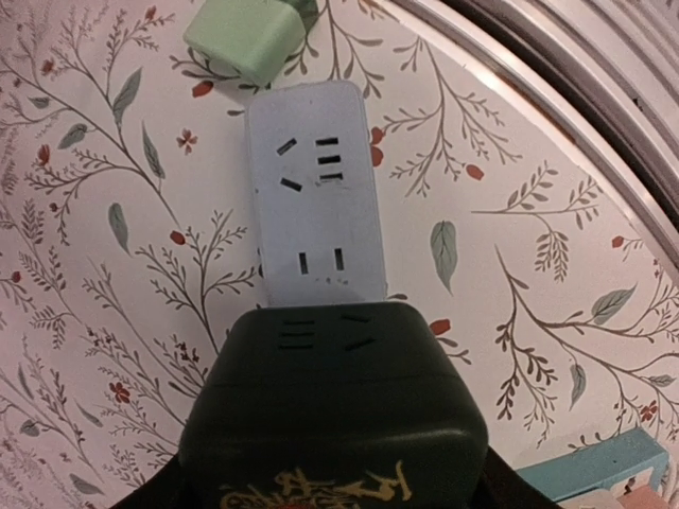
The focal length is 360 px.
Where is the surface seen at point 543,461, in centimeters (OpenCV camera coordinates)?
(12.0, 12.3, 16.1)

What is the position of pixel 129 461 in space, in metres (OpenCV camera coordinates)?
(-0.130, 0.134, 0.176)

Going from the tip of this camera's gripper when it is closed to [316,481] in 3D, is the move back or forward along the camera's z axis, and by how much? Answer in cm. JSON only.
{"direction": "back", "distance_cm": 4.1}

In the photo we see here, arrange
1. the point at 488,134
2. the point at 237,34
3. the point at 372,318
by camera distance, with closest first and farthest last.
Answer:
the point at 372,318 → the point at 237,34 → the point at 488,134

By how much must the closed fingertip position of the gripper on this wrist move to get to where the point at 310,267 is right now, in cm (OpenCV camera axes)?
(-1.0, -4.6, 3.5)

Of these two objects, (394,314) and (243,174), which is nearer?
(394,314)

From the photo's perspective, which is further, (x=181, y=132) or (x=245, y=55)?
(x=181, y=132)

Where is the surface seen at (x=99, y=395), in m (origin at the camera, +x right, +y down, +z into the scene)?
(-0.140, 0.086, 0.171)

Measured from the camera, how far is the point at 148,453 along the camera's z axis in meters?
0.17

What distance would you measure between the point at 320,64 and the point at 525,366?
0.17 meters

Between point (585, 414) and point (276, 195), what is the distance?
0.651 ft

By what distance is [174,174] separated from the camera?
0.15 meters

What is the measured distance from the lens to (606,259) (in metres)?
0.15

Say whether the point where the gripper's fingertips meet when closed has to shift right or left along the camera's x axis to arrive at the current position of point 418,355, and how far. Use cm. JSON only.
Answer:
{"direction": "right", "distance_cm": 1.7}

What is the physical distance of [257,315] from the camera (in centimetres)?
9.7

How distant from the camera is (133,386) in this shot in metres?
0.17

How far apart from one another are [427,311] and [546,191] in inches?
3.09

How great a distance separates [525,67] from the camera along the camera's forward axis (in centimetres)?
15.5

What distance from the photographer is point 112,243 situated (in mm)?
160

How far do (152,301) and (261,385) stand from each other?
0.12 metres

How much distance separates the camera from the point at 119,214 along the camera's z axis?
0.16 m

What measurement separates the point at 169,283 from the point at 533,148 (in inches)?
7.12

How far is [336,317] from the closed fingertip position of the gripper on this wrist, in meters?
0.04

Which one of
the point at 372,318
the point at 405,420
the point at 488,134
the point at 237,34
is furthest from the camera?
the point at 488,134

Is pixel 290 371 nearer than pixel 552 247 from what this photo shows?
Yes

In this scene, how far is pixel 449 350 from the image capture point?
15.6 cm

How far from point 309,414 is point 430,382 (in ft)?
0.08
